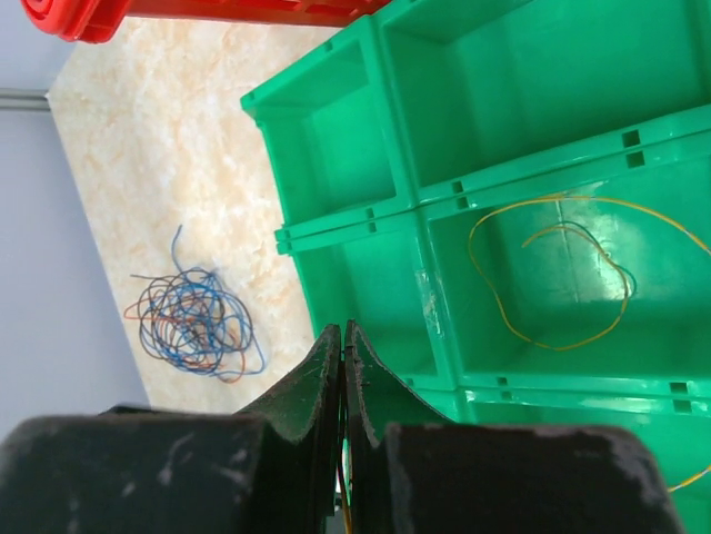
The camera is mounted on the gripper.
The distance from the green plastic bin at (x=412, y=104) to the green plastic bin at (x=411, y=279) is 15.4 centimeters.
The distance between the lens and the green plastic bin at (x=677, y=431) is 28.2 centimeters.
